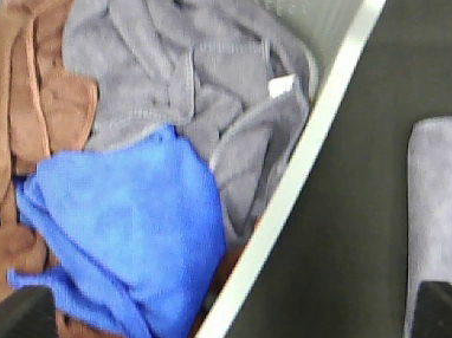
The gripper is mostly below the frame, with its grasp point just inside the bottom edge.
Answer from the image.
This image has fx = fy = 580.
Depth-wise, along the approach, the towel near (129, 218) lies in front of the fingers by 24.9 centimeters.
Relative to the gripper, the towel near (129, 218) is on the left.
